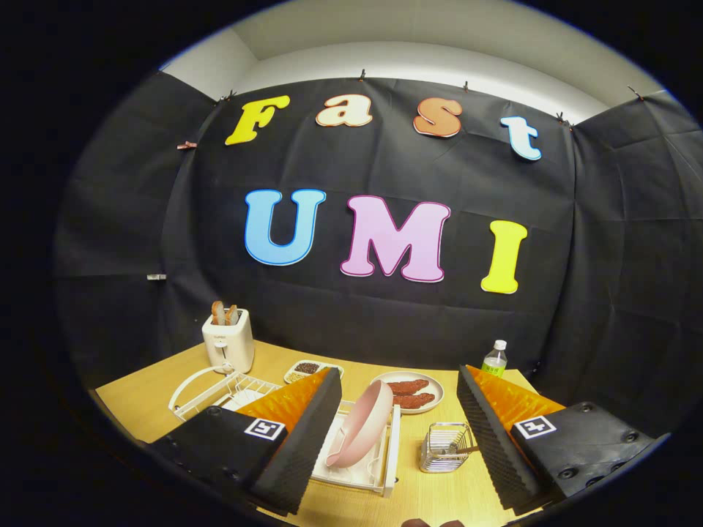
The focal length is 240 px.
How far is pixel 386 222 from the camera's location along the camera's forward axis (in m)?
0.773

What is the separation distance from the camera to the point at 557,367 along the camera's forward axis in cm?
63.4

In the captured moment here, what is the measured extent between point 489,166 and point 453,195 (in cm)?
22.5

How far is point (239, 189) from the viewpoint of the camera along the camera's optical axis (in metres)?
0.837

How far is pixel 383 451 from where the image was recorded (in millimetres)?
304

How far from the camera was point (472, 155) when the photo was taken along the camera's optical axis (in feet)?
2.430

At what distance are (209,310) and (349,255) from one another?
650 mm

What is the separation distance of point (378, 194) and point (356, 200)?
7.5 cm

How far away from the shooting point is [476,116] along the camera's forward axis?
0.731 meters

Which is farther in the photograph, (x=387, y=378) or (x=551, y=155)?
(x=551, y=155)

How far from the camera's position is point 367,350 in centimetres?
78.7

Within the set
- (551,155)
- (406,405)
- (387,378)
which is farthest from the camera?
(551,155)

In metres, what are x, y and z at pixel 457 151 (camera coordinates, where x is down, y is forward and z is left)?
(-0.497, 0.747, -0.370)

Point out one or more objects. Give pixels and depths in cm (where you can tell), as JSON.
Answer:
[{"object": "small wire basket", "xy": [446, 446]}, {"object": "white dish rack", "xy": [375, 475]}, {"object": "pink plate", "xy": [362, 432]}, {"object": "wooden table", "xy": [149, 417]}, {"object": "clear bottle", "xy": [494, 359]}, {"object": "white toaster", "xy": [228, 339], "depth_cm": 54.2}]

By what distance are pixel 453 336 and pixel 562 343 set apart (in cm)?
52.0

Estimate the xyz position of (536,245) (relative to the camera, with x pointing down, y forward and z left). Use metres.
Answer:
(-0.089, 0.716, -0.696)

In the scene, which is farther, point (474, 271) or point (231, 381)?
point (474, 271)

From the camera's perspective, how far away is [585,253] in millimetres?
624
